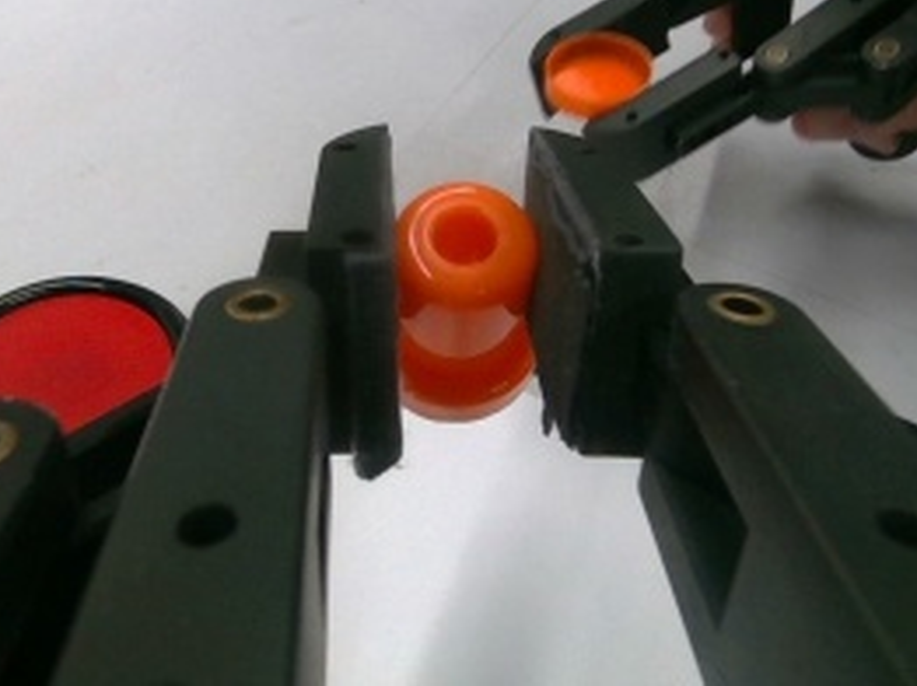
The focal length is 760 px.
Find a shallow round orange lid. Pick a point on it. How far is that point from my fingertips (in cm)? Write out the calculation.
Where the fingertips would meet: at (439, 233), depth: about 10.8 cm
Shallow round orange lid: at (600, 64), depth: about 19.9 cm
Forward = object depth - fingertip depth = 19.9 - 10.8 = 9.1 cm
Right of the fingertips: about 4.6 cm
Down from the fingertips: about -4.8 cm
Total distance = sqrt(forward^2 + right^2 + down^2) = sqrt(9.1^2 + 4.6^2 + (-4.8)^2) = 11.3 cm
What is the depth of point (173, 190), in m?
0.26
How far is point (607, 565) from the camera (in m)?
0.18
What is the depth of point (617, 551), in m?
0.18
